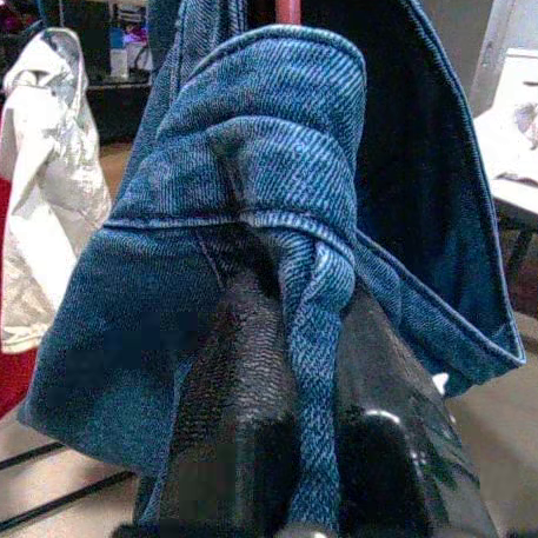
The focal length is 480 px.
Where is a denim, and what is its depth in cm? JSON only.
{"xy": [310, 150], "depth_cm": 7.4}
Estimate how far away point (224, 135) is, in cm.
8.4
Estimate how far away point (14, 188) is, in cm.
59.8
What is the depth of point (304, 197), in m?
0.071
